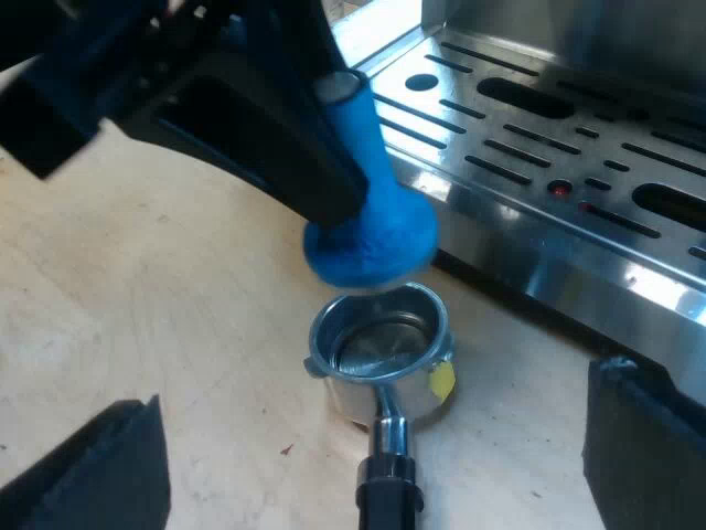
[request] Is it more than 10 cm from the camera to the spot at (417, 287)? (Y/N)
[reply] Y
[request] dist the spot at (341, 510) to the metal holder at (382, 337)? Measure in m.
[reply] 0.076 m
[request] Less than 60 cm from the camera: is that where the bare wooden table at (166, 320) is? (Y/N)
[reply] Y
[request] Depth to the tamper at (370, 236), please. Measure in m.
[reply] 0.232 m
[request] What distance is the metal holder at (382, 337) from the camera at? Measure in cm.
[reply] 30.3 cm
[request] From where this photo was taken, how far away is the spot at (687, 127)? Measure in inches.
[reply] 12.6 in
